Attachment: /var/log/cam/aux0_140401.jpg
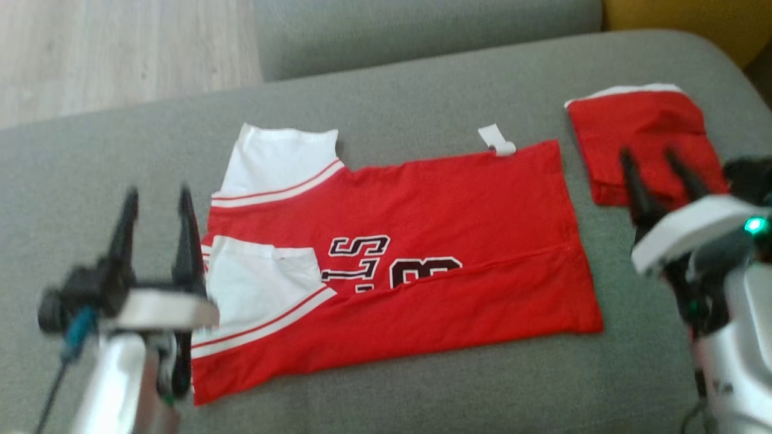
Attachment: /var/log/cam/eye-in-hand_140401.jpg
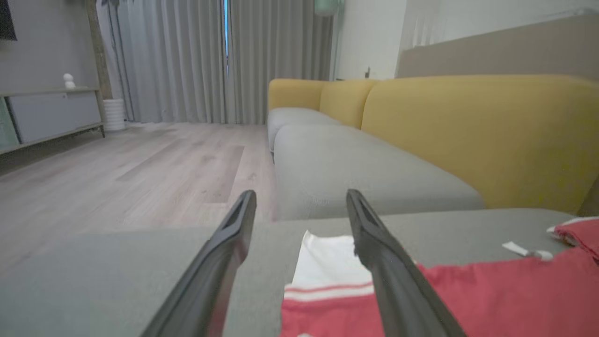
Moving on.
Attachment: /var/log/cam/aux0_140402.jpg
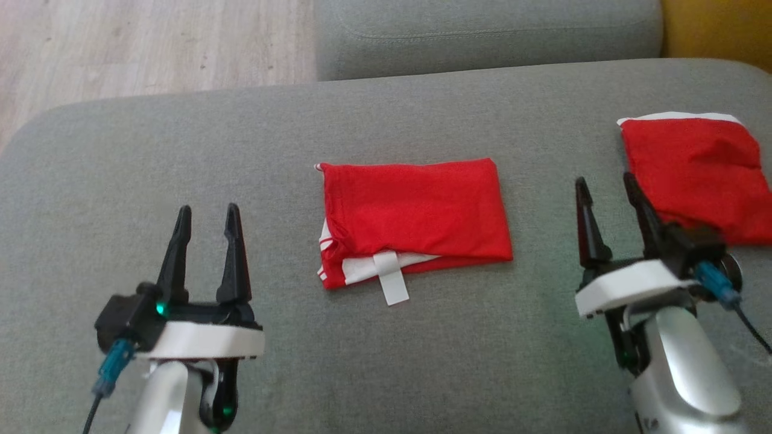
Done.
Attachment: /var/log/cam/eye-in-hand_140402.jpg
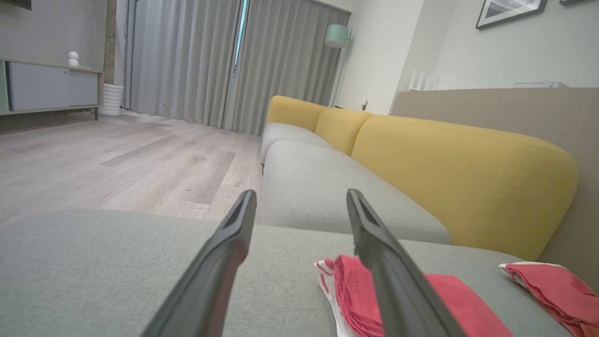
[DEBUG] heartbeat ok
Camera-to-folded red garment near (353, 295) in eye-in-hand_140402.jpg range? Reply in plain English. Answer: 23.3 centimetres from the camera.
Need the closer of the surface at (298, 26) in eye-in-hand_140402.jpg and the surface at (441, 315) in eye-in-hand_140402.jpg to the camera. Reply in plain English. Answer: That would be the surface at (441, 315) in eye-in-hand_140402.jpg.
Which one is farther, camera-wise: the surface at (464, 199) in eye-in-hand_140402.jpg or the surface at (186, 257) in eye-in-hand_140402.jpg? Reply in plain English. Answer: Probably the surface at (464, 199) in eye-in-hand_140402.jpg.
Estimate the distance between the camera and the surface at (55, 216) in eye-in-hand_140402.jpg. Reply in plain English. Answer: Around 32.0 centimetres.
